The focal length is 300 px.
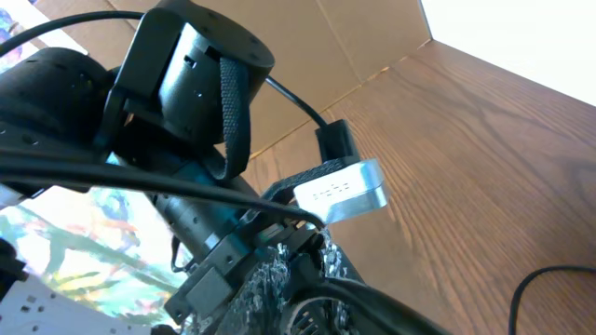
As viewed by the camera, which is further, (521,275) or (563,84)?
(563,84)

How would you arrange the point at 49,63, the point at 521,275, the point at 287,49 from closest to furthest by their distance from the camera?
the point at 49,63, the point at 521,275, the point at 287,49

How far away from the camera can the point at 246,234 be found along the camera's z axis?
15.1cm

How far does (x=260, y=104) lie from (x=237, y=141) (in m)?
0.719

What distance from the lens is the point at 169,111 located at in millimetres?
164

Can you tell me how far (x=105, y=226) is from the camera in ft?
3.376

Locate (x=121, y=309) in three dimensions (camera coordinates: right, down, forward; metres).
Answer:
(-0.762, 0.630, 1.315)

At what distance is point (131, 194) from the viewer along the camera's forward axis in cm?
96.4

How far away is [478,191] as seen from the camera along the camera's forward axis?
47.9cm

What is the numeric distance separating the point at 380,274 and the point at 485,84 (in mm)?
445

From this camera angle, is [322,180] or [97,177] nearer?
[97,177]

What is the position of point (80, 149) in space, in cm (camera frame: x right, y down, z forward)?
(-11.2, -0.9, 15.7)

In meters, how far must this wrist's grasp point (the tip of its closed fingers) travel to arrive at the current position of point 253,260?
0.054

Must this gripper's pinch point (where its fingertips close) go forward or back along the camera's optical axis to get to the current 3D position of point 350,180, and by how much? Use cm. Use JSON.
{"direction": "forward", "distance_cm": 4.9}

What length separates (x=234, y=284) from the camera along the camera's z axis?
0.143m

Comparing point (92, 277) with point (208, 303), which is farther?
point (92, 277)

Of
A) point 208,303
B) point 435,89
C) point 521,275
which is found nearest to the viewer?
point 208,303

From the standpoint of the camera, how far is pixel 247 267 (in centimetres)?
14.4

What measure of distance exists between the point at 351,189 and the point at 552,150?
48.1cm

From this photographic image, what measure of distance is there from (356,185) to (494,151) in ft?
1.568

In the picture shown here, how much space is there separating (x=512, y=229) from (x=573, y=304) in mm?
105

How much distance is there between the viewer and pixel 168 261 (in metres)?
1.177

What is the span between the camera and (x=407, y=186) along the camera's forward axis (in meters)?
0.560

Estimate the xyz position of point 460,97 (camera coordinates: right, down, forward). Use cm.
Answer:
(34.7, -14.5, 63.1)

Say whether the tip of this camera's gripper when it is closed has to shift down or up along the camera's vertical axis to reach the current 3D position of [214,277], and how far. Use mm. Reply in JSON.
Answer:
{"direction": "down", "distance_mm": 18}

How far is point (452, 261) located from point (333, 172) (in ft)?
1.241

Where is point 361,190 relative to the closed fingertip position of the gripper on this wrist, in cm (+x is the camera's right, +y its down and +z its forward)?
(3.2, -2.3, 4.8)
